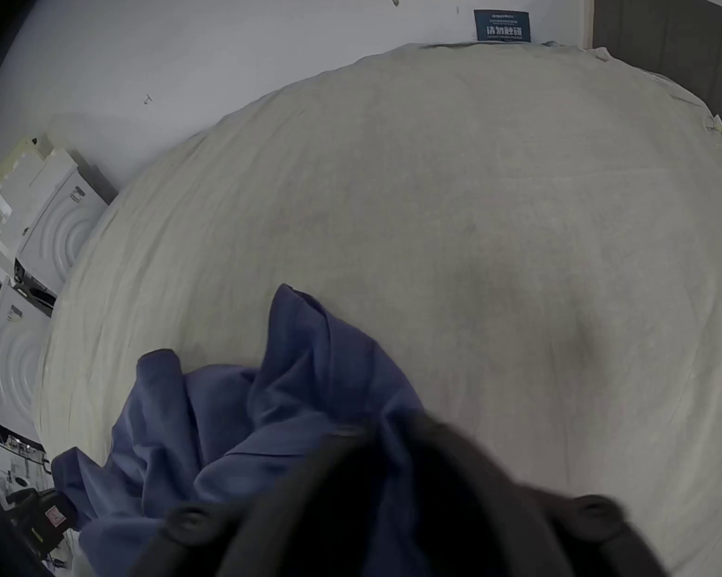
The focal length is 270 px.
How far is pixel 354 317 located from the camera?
0.493 feet

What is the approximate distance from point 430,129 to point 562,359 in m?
0.226

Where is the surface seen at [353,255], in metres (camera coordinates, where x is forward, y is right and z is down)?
(0.172, -0.005, -0.022)

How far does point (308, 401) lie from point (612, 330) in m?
0.163

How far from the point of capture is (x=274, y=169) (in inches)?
10.74

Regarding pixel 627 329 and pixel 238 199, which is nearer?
pixel 627 329

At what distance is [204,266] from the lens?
0.227 m

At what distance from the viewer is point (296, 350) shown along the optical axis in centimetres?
13.5

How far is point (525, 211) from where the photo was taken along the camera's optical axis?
5.73 inches

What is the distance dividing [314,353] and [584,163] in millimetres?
243

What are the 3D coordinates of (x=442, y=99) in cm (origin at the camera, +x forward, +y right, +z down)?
(25.3, 8.9, -22.7)

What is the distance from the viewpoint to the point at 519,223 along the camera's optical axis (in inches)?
5.65

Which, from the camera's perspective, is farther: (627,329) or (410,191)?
(410,191)

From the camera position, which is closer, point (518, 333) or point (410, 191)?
point (518, 333)

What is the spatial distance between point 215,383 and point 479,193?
21.2 centimetres

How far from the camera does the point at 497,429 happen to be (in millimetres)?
98

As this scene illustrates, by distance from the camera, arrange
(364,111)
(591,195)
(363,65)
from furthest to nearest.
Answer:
(363,65), (364,111), (591,195)

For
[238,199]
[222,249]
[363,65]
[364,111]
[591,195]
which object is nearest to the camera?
[591,195]

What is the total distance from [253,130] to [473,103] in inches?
14.94

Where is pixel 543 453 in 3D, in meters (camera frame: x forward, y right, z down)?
(0.085, 0.081, 0.076)

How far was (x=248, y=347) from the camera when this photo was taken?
16.5cm

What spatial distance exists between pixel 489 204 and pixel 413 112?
172 millimetres

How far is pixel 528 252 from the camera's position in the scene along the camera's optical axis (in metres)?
0.133
